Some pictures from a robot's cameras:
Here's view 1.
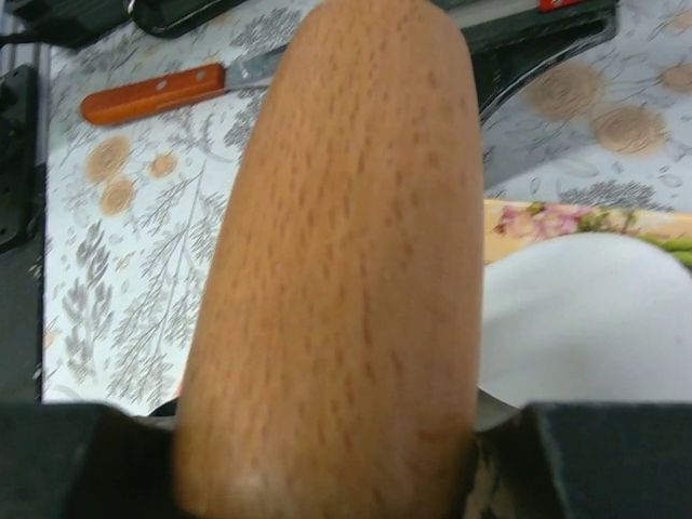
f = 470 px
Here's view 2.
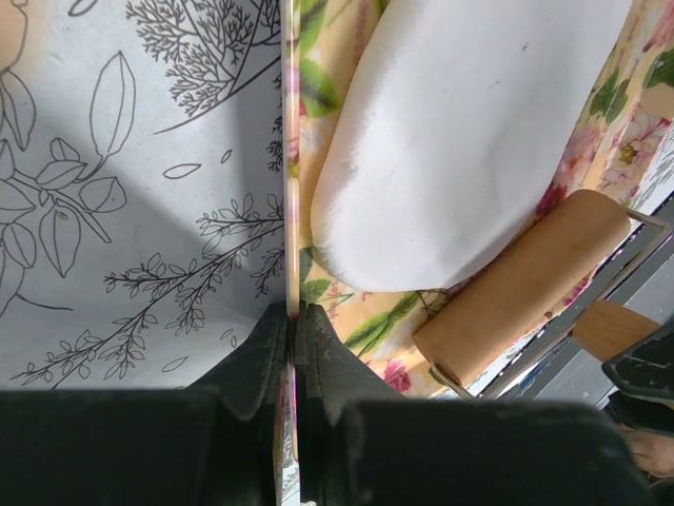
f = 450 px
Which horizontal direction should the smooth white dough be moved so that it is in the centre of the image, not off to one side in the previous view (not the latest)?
left
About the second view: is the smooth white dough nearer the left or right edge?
right
